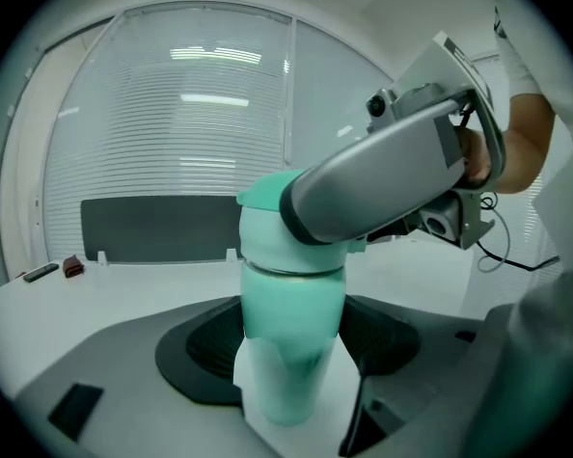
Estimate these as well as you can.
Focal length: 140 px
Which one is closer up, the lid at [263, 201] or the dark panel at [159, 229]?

It looks like the lid is nearer.

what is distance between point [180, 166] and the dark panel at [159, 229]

About 252 mm apart.

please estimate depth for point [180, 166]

467 mm, roughly.

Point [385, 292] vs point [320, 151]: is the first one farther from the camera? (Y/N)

N

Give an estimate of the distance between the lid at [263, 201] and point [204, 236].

About 546 mm, straight-line.

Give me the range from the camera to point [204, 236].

514 mm, roughly.

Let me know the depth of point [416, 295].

I'd say 297 mm.

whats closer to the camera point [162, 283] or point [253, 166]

I'd say point [162, 283].

